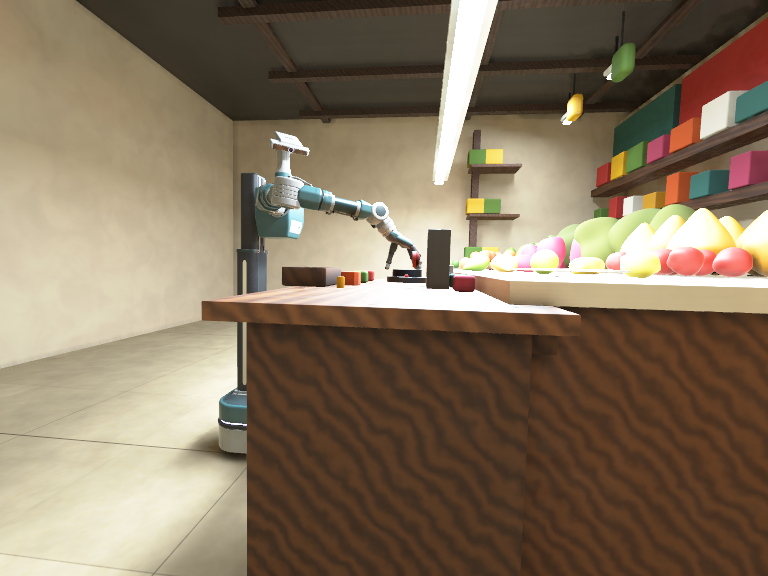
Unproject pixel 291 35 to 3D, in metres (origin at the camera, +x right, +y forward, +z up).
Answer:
(-0.951, 3.591, 2.596)

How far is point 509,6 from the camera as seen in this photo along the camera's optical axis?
293.7 centimetres

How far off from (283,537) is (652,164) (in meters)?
4.80

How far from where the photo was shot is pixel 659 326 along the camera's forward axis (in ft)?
1.95

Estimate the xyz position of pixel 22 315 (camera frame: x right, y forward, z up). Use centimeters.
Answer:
(-292.6, 282.7, -22.3)

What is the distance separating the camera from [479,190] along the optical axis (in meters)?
5.42

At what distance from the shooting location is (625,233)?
80.15 inches

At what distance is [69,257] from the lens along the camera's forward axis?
3189mm

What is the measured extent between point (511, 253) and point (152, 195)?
13.679ft

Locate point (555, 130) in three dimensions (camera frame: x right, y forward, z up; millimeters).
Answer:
(2578, 5251, 2368)

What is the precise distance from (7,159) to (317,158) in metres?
3.67

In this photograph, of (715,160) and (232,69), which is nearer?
(715,160)

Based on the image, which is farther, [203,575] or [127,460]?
[127,460]

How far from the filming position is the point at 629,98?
4.73 meters

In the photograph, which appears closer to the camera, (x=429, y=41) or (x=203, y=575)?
(x=203, y=575)

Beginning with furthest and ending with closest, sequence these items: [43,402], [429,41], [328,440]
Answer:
[429,41] > [43,402] > [328,440]

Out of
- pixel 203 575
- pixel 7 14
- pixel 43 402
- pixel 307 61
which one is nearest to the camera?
pixel 203 575

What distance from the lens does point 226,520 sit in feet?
3.82

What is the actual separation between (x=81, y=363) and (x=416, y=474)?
345.0 centimetres

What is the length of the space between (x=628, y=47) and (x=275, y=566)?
4.17 metres

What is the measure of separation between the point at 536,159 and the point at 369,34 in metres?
3.09

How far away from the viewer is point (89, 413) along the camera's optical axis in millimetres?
1945

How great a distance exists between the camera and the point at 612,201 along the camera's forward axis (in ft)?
15.02
